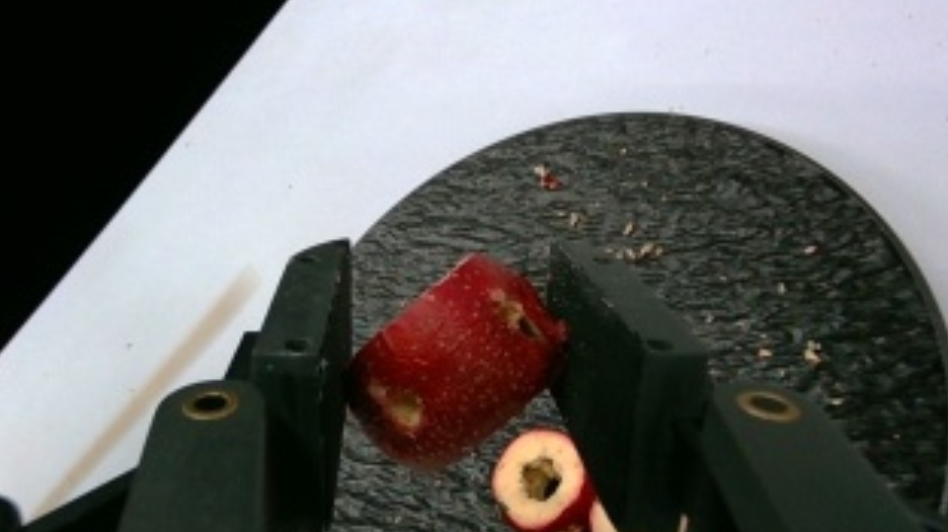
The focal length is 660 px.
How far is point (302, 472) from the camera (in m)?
0.075
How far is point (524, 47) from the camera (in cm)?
33.5
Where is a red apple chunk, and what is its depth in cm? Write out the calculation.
Position in the image: (451, 363)
Edge pixels: (372, 434), (538, 295)
Size in pixels = √((538 − 372)² + (434 − 295)²) = 217 px
Actual size ≈ 3.1 cm
Depth = focal length × actual size / size in pixels = 660 × 3.1 / 217 = 9.4 cm
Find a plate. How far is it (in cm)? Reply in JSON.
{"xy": [788, 238], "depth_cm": 18.3}
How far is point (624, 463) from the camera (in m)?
0.077
